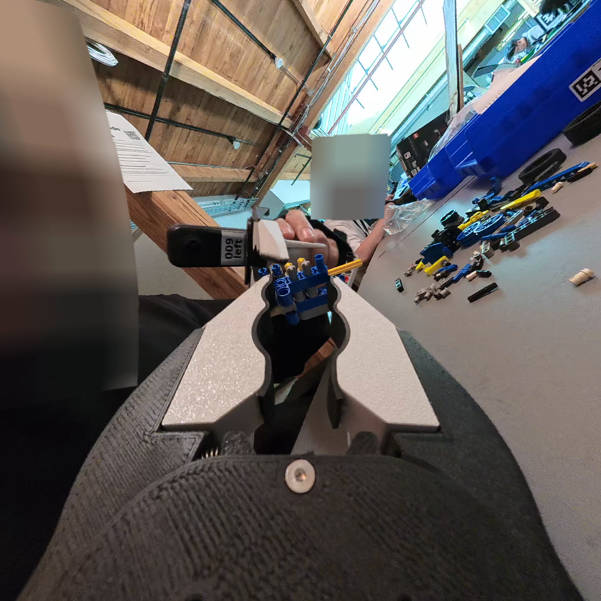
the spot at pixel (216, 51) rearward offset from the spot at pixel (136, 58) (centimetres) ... 78.4
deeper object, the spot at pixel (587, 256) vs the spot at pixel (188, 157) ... spot at pixel (188, 157)
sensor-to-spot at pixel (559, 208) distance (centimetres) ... 22.7
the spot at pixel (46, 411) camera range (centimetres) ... 22.9
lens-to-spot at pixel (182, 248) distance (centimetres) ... 26.4
